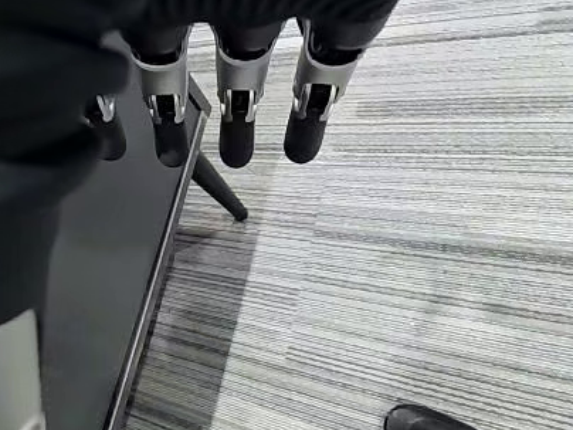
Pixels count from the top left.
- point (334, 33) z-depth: 10.1 cm
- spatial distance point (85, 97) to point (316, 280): 59.1 cm
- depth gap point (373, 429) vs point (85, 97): 48.8 cm
